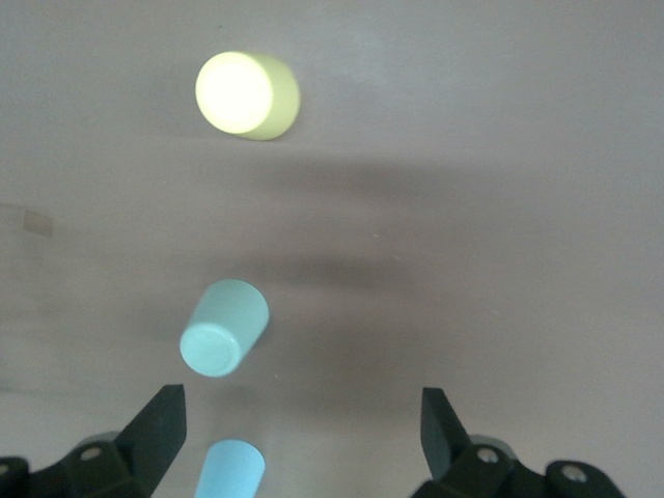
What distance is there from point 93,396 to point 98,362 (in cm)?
5.2

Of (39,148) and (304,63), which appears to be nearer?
(304,63)

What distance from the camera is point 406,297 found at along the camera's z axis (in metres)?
0.42

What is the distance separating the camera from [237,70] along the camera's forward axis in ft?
0.93

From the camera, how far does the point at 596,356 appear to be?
0.44 meters

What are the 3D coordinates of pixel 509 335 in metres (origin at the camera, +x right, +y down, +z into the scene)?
(0.190, 0.092, 0.433)

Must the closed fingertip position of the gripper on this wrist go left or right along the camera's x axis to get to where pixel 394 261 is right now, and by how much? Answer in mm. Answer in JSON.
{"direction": "right", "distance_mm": 73}

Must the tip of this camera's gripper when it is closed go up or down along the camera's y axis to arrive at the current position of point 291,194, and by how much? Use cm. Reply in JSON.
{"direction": "up", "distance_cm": 11.5}

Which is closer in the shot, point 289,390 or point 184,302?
point 184,302

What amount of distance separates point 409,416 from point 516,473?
1.314ft

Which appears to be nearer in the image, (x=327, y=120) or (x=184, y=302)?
(x=327, y=120)

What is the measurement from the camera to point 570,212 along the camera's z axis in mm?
388

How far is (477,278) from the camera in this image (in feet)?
1.36

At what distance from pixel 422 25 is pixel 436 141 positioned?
9.9 cm

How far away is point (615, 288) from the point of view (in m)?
0.41

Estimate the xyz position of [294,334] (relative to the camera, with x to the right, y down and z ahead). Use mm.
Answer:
(-45, 93, 446)

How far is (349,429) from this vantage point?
0.48 metres

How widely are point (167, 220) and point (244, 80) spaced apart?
189 millimetres

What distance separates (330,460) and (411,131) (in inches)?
15.85

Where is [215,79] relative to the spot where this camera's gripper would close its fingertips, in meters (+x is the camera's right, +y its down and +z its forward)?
(-0.074, -0.182, 0.120)

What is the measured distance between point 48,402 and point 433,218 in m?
0.51

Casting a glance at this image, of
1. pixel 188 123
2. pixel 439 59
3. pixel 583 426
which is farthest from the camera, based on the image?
pixel 583 426

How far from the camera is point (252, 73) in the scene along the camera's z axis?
0.28 metres

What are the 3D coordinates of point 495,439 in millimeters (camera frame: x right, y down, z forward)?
(192, 226, 477)

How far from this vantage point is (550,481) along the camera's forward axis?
0.10 meters

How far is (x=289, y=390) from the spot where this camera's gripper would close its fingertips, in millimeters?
327

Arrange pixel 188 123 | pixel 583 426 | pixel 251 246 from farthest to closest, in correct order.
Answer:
pixel 583 426 → pixel 251 246 → pixel 188 123
